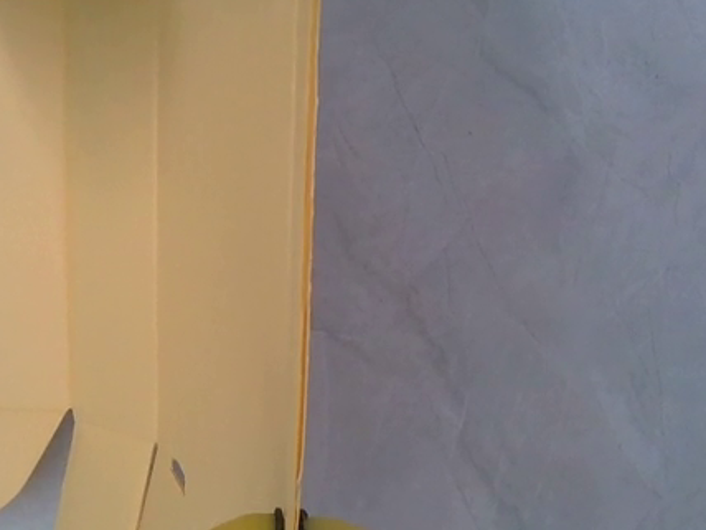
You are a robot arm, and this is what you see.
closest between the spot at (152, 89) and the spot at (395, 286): the spot at (152, 89)
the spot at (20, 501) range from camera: 22cm
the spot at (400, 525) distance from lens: 26cm
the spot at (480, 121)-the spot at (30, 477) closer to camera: the spot at (30, 477)
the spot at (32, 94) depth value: 20cm
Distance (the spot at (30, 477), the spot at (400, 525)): 14cm
